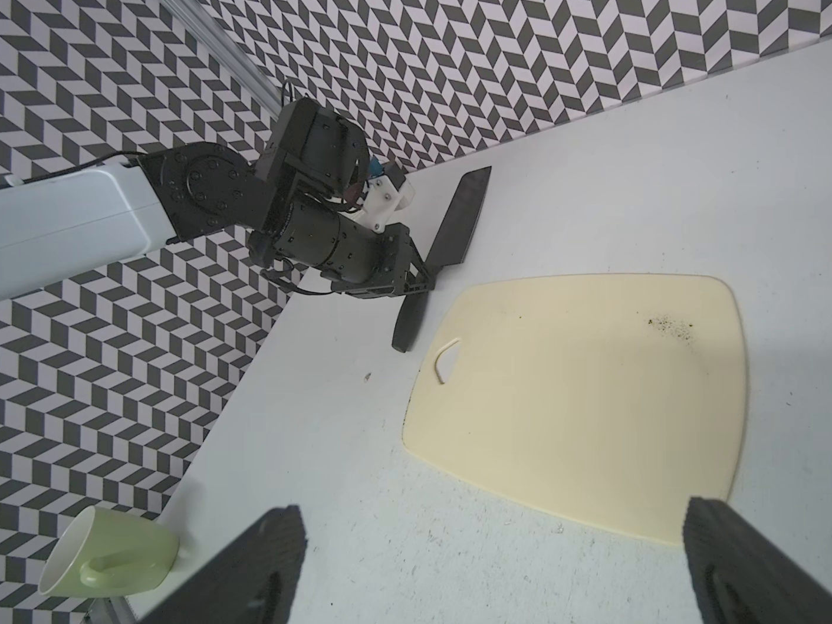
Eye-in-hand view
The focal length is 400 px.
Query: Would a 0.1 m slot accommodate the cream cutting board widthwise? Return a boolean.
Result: False
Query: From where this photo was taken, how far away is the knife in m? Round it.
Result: 0.51 m.
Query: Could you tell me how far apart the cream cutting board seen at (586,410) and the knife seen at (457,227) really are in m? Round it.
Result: 0.28 m.
